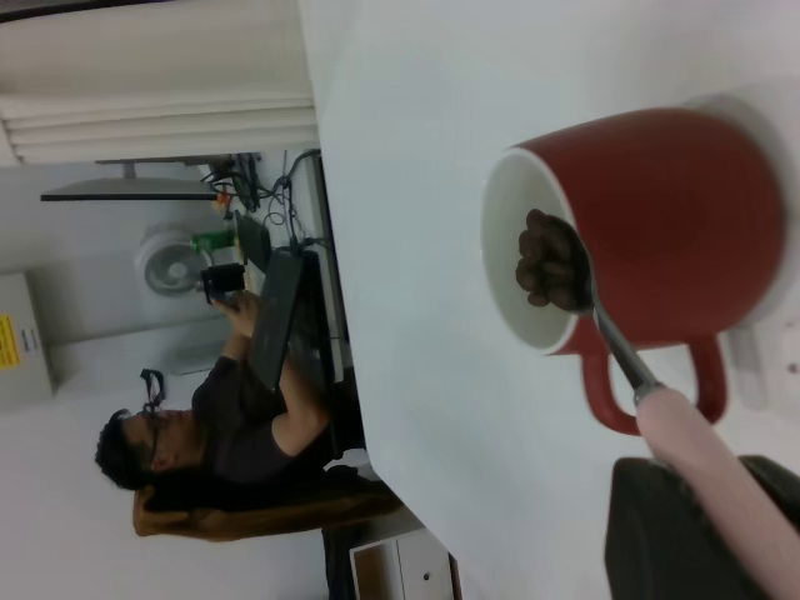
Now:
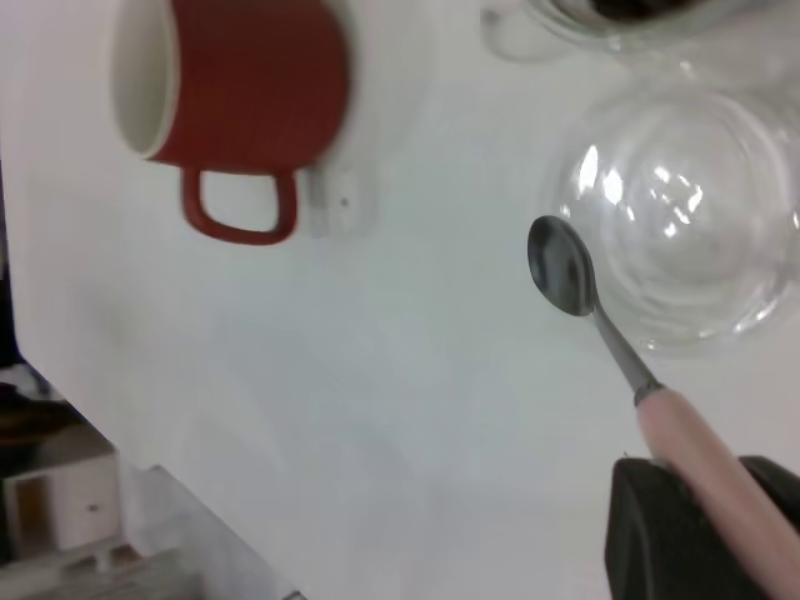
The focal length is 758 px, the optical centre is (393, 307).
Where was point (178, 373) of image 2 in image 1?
[550, 527]
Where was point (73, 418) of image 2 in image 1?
hidden
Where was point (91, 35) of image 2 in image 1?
[423, 170]
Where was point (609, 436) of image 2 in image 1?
out of view
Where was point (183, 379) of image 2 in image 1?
[557, 536]
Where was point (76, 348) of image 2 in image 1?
[427, 474]
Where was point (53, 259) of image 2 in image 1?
[396, 383]
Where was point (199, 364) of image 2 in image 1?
[577, 524]
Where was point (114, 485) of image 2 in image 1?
[444, 555]
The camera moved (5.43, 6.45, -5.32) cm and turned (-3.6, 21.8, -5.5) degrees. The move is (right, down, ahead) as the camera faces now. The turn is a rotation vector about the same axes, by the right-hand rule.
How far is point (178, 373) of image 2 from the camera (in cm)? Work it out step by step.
Match in image 1: (550, 527)
Lens distortion: small
Without the rotation = (550, 527) rotated by (3.6, -21.8, 5.5) degrees = (239, 476)
Disparity in y = 476 - 373 = 103 px
Pixels from centre = 476 - 307 = 169 px
Depth = (focal length * move down - pixels from centre * move ahead) / disparity = (758 * 6.45 - 169 * (-5.32)) / 103 = (4889.1 - (-899.08)) / 103 = 5788.18 / 103 = 56.2 cm
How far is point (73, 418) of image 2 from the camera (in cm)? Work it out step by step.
Match in image 1: hidden, so can't triangulate
Depth ~ 213.1 cm
